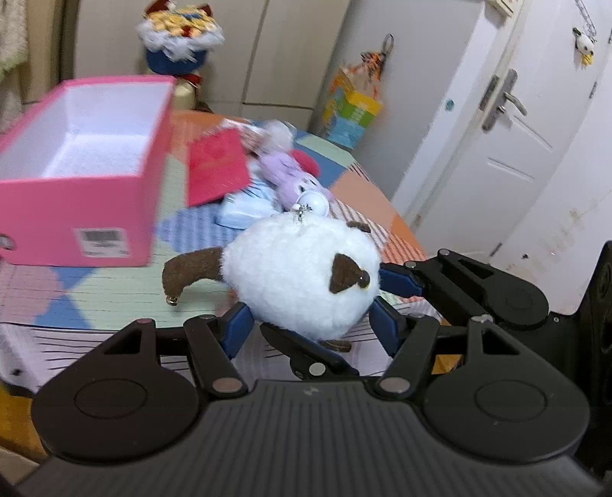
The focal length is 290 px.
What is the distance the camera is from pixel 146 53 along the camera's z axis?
0.606 m

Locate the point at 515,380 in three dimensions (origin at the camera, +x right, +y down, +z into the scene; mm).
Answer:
(53, 37, 52)

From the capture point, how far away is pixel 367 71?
2.785 ft

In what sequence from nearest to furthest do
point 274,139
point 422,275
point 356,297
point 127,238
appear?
point 356,297, point 422,275, point 127,238, point 274,139

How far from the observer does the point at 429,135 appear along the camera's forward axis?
720 millimetres

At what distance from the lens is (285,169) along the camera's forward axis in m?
0.360

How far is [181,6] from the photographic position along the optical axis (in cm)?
66.9

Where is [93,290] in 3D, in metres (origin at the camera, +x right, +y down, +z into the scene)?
(-0.204, 0.053, 0.211)

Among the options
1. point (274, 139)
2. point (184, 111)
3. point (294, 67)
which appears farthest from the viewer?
point (294, 67)

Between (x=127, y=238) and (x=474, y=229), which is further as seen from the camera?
(x=474, y=229)

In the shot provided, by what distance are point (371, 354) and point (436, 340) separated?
19.4 centimetres

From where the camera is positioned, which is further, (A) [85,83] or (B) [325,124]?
(B) [325,124]

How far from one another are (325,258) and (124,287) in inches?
8.21

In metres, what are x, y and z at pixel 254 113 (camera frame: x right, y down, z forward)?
(-0.232, -0.525, 1.141)

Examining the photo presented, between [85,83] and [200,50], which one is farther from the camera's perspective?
[200,50]

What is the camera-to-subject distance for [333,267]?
13.5 cm

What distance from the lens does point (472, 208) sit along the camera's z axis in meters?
0.996

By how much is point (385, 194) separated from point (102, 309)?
83.6 cm

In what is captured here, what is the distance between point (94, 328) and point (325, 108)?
103.1 cm

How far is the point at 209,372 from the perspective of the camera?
0.213 ft

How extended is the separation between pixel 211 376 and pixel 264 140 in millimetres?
400

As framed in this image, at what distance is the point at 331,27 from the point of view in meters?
0.965

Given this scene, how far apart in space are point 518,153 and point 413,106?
505 mm
